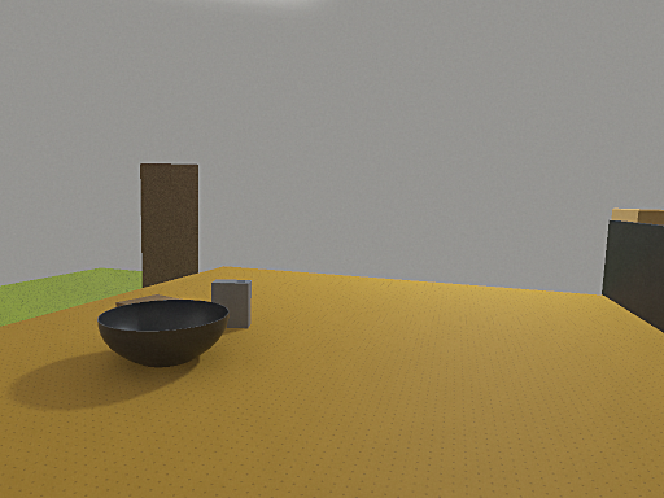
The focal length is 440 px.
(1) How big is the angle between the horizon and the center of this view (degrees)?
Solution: 6°
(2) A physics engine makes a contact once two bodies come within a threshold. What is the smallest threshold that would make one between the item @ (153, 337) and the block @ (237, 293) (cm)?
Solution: 6.1 centimetres
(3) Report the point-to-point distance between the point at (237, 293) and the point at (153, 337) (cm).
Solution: 22.7 centimetres
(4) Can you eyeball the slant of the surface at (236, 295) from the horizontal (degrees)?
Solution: 90°
